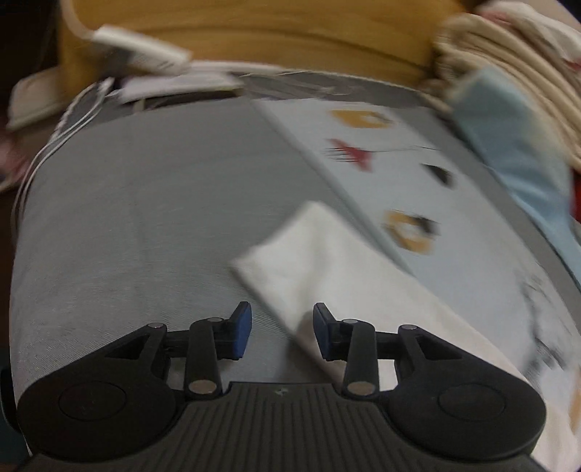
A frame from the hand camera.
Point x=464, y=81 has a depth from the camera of 471 millimetres.
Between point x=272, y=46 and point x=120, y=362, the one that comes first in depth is point x=120, y=362.
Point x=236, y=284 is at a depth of 212 millimetres.
